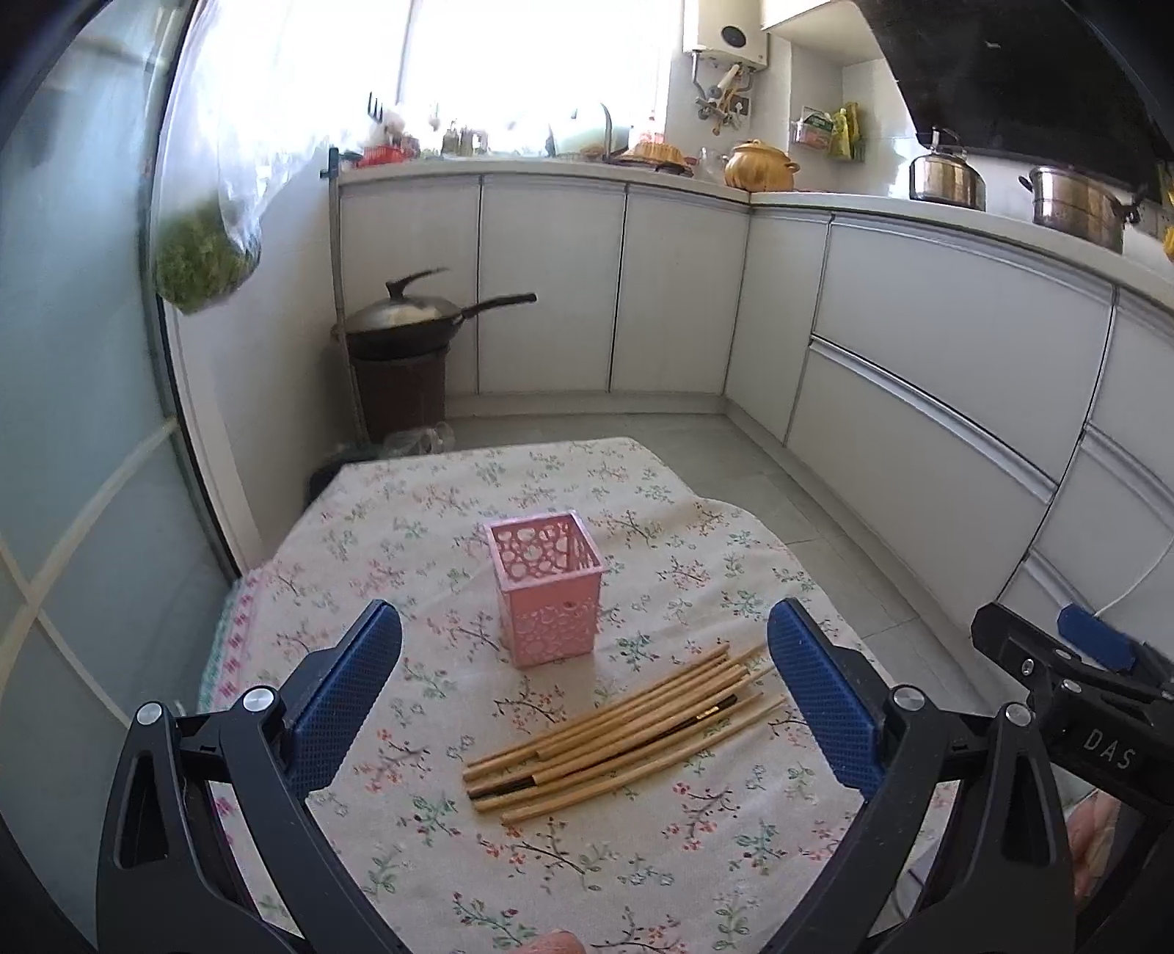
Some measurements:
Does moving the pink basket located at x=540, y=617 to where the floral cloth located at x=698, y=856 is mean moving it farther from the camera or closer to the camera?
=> closer
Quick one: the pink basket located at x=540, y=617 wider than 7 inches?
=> no
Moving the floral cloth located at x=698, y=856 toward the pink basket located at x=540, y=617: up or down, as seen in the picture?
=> up
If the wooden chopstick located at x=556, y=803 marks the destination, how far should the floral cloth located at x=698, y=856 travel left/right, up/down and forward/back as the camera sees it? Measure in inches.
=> 3.6 inches to the left, 1.2 inches up, 1.3 inches forward
